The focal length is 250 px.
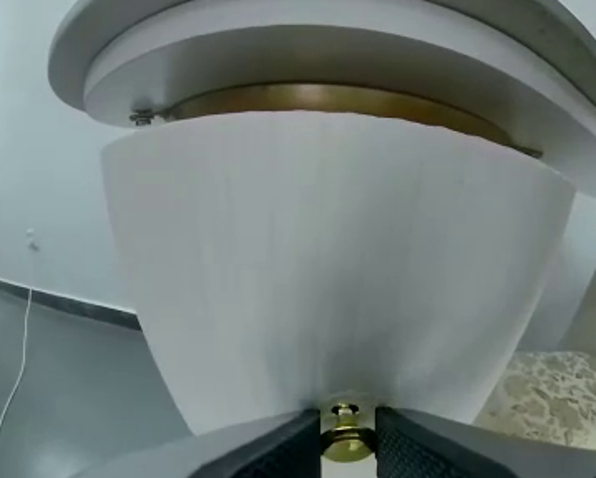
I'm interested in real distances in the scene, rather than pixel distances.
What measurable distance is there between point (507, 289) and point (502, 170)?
0.163ft

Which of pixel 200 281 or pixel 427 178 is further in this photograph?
pixel 200 281

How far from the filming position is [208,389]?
104mm

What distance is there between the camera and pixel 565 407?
17.2cm

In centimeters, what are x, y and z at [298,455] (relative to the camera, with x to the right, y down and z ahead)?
(-0.3, 7.5, 6.8)

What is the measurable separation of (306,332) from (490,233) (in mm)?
76

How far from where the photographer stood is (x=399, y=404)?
88 mm

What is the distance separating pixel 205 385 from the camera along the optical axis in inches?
4.10

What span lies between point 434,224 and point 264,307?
6.4 centimetres

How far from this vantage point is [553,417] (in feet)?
0.545

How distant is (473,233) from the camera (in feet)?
0.239

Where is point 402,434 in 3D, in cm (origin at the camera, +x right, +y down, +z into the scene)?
(3.4, 6.6, 6.3)

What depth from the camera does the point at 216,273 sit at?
88mm

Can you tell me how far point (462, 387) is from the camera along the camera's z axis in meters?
0.088

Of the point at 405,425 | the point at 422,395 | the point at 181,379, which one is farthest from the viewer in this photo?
the point at 181,379

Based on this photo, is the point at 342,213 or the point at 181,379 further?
the point at 181,379

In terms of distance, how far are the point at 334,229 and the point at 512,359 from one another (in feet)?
1.464

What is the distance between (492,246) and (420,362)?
55 millimetres

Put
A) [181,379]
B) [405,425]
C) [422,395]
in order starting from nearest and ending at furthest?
[405,425], [422,395], [181,379]

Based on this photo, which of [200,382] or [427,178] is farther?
[200,382]

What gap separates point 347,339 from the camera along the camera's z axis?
0.085m

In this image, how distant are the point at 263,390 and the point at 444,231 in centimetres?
9.6

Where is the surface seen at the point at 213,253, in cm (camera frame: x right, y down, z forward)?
(-2.9, 0.4, 8.7)
